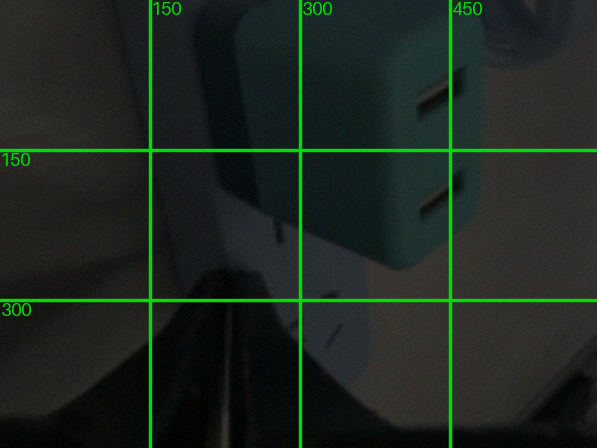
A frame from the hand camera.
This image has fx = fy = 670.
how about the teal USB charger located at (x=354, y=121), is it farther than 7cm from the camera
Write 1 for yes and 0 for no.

1

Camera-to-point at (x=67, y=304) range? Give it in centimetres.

15cm

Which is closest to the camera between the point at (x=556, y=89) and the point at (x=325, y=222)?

The point at (x=325, y=222)

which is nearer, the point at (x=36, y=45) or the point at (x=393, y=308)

The point at (x=36, y=45)

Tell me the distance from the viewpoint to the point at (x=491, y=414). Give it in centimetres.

39cm

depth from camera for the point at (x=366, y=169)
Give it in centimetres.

10cm

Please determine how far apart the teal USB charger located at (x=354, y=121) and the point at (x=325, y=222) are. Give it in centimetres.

2cm

